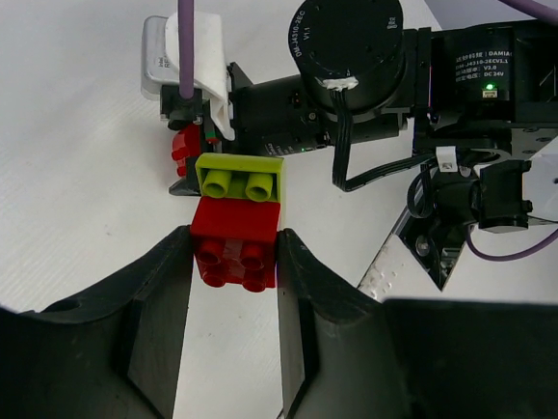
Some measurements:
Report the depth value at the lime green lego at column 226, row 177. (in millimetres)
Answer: Seen from the camera, the lime green lego at column 226, row 177 lies at a depth of 139 millimetres.
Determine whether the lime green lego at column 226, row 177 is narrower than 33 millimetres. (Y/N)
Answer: Y
